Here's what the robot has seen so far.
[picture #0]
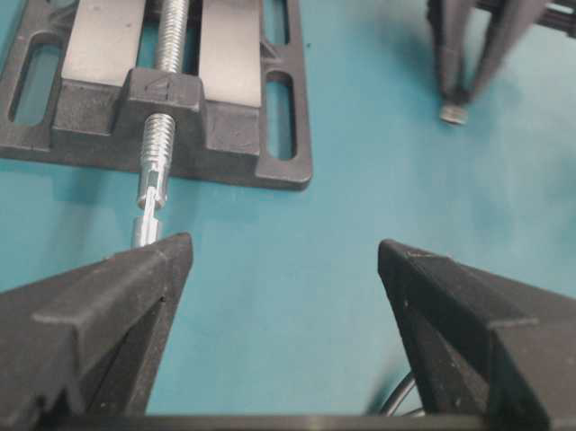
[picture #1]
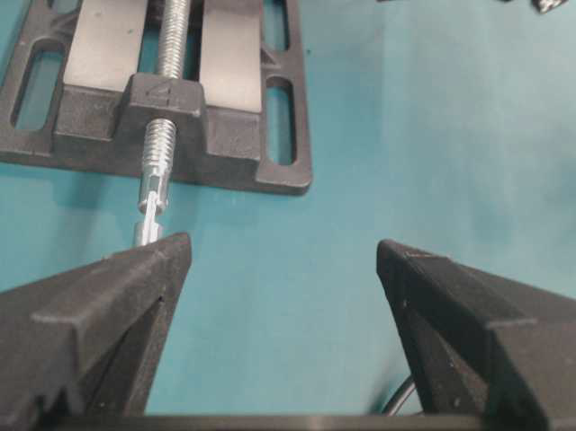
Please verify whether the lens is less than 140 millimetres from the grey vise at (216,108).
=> nope
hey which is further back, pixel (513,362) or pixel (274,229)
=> pixel (274,229)
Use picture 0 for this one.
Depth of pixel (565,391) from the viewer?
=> 89 millimetres
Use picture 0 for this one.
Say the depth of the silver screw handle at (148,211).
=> 231 millimetres
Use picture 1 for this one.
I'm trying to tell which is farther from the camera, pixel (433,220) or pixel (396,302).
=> pixel (433,220)
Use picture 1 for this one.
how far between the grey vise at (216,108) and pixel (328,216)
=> 84 millimetres
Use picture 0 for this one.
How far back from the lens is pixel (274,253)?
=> 293 millimetres
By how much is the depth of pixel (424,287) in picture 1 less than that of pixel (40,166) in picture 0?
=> 155 millimetres
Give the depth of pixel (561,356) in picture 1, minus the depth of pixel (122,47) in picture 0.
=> -211 millimetres
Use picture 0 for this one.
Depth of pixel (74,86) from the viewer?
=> 277 millimetres
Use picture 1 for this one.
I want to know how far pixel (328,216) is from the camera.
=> 317 millimetres
